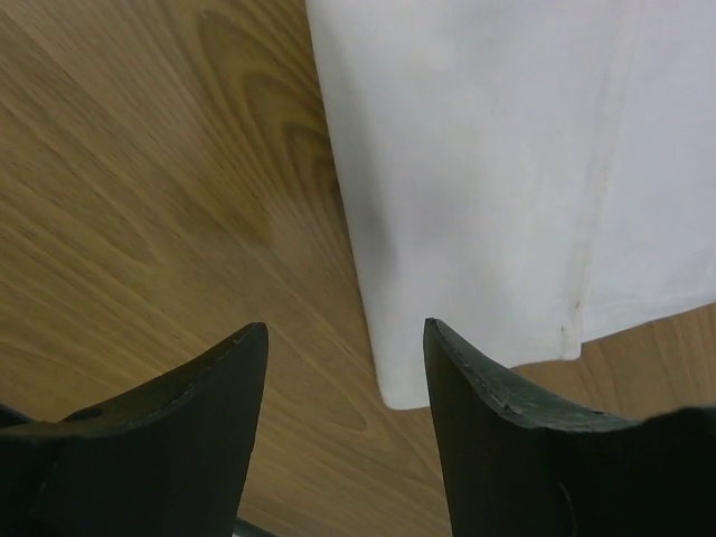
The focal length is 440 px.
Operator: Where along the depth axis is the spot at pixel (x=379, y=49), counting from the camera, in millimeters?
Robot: ~135 mm
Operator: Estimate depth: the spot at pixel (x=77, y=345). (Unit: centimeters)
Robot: ~19 cm
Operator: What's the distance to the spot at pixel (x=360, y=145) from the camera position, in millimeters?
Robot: ~154 mm
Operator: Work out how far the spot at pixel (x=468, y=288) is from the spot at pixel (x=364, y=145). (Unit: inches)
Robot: ~3 in
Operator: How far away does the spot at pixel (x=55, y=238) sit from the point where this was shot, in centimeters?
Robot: ~16 cm
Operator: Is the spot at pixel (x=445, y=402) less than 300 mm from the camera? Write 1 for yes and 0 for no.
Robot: 1
